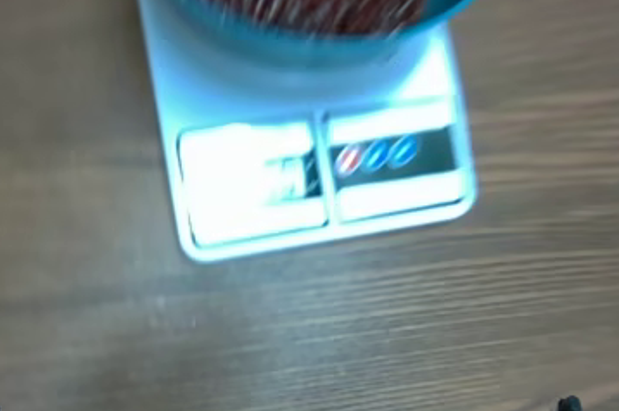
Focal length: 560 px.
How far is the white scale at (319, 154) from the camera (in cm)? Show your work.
Real size ≈ 15.4 cm
Opposite edges: (159, 114), (456, 64)
Apparent size = √((456 − 159)² + (114 − 64)²) = 301 px
Distance from the camera = focal length × real size ÷ apparent size = 560 × 15.4 ÷ 301 = 28.7 cm
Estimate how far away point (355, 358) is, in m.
0.287
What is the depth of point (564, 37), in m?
0.325
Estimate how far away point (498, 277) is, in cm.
30.2
